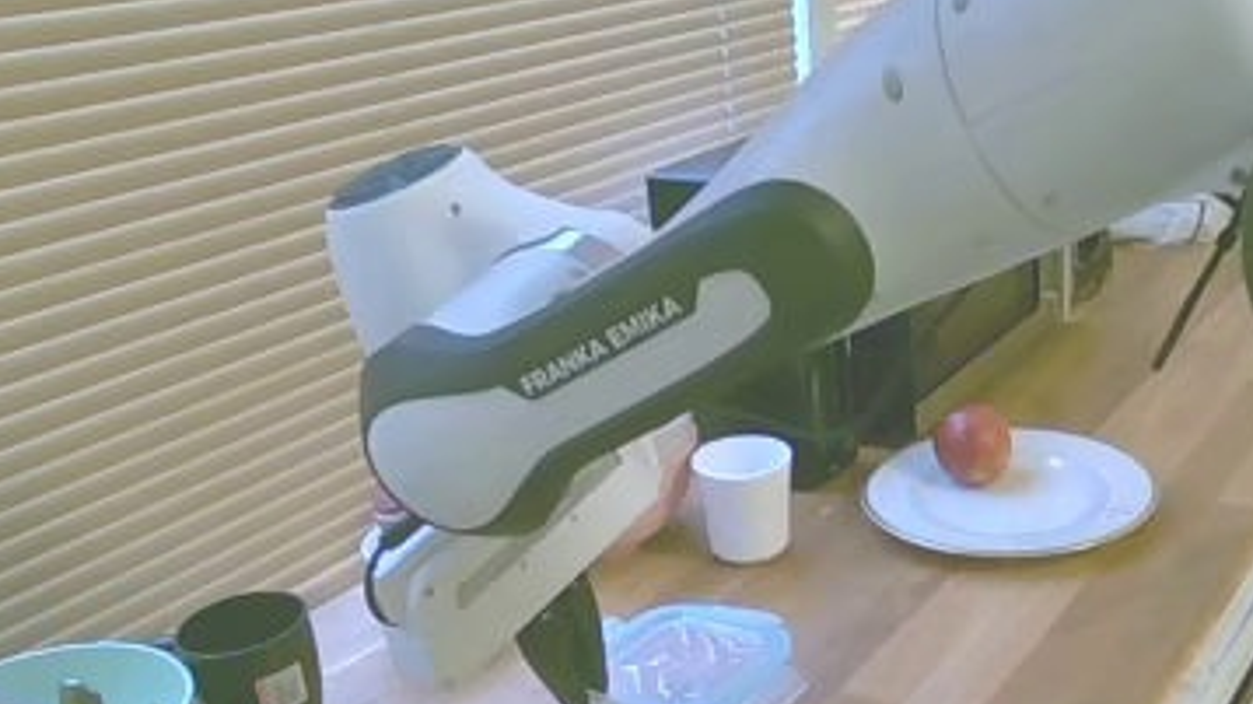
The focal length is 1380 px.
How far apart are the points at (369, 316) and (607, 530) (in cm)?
20.5
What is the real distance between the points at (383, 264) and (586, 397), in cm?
17.1
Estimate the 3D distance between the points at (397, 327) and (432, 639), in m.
0.164
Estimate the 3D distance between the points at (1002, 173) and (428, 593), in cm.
38.8
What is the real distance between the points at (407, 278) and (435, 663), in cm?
20.3
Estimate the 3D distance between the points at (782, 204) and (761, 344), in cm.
5.2
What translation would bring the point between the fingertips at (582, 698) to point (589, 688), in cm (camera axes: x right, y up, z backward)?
0.6, 0.8, 0.9
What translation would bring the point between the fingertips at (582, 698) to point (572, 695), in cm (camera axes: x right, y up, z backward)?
-0.3, 0.4, 1.8
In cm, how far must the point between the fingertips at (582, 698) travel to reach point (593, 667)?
2.8
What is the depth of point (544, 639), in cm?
79.8
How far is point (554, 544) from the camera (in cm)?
77.8
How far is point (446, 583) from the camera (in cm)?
71.5
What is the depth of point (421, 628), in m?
0.708
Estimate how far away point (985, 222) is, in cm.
47.8
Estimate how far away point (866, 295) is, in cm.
49.1
